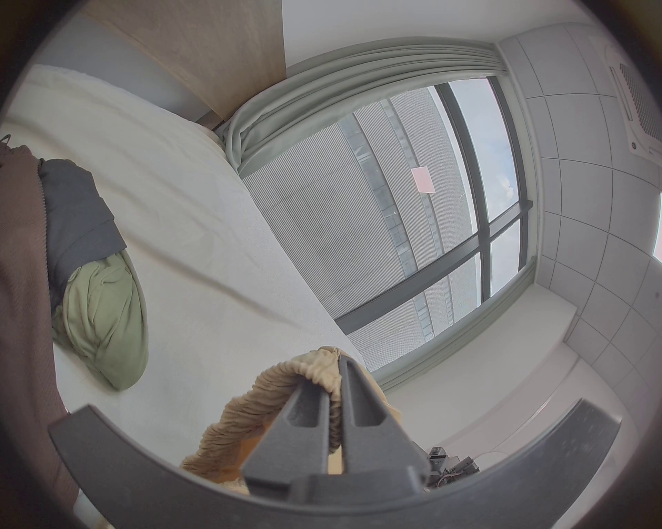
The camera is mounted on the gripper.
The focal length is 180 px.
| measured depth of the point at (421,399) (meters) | 1.505 |
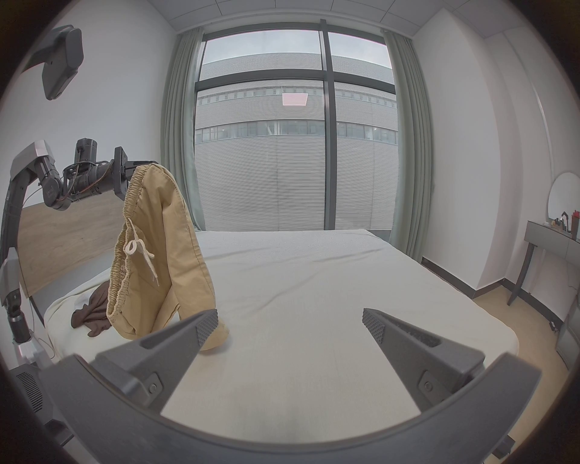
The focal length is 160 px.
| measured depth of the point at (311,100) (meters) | 1.298 |
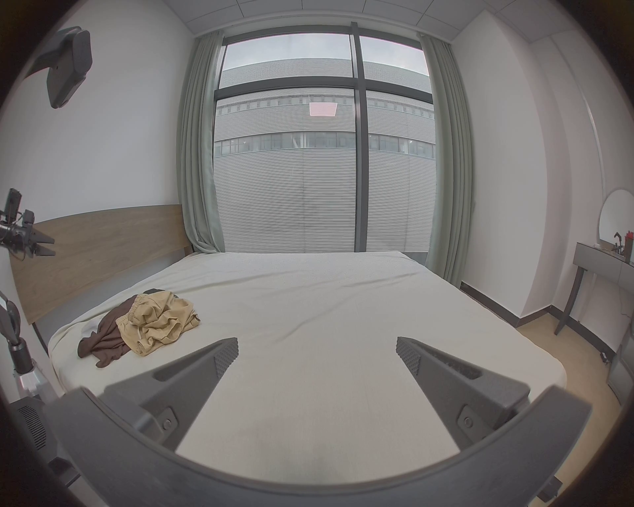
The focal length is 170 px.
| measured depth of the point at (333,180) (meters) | 1.480 |
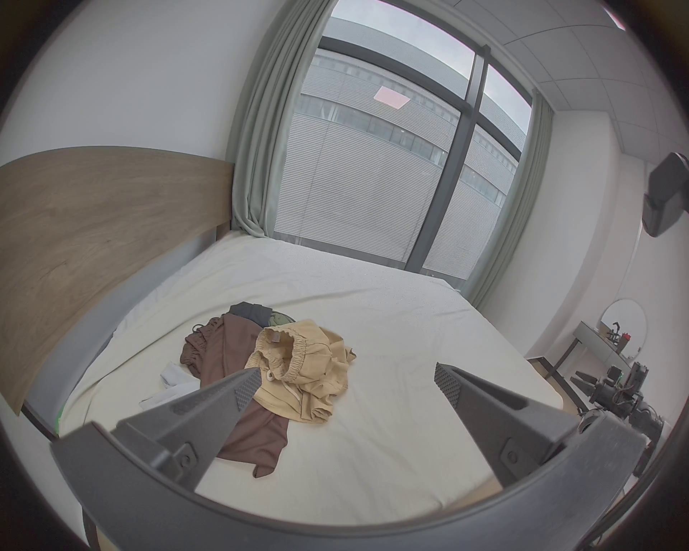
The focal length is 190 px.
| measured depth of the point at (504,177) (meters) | 1.406 |
